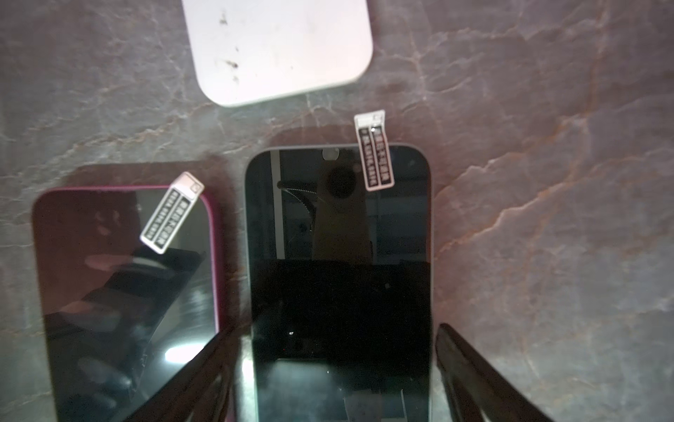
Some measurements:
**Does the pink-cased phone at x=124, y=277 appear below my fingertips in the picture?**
No.

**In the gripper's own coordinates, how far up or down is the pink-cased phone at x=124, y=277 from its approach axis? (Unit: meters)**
Up 0.024 meters.

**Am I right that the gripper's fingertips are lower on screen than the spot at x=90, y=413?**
No.

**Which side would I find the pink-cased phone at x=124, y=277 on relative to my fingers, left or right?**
Left.

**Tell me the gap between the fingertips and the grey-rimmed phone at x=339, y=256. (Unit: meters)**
0.033 meters.

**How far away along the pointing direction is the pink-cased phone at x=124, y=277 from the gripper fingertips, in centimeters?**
0.8 centimeters.

